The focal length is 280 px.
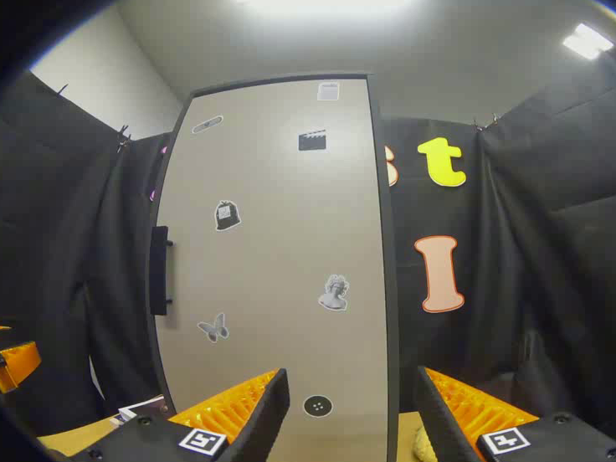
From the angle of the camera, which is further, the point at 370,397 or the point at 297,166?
the point at 297,166

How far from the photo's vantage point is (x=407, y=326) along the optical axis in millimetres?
927

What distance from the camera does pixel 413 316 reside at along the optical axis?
0.93 meters

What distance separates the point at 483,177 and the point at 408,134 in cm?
46.0

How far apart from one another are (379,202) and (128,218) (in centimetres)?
114.9

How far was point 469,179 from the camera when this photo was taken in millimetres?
959

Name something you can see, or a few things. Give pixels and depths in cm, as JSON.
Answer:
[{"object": "cabinet door", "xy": [276, 279], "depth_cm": 35.7}, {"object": "slim vertical handle", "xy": [159, 270], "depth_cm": 35.4}]

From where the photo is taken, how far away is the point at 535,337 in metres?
0.49

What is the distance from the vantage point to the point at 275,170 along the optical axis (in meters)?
0.40

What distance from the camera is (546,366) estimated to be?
0.42 m

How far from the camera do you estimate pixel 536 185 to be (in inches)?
22.74

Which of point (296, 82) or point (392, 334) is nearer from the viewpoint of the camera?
point (392, 334)

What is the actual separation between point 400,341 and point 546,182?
83.5 cm

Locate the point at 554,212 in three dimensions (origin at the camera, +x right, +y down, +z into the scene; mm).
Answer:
(660, -86, 500)

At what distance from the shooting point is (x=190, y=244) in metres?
0.39

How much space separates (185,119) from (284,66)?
2095 millimetres

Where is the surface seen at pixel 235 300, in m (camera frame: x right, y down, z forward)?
(-0.105, 0.107, 0.360)

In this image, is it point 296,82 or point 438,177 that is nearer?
point 296,82
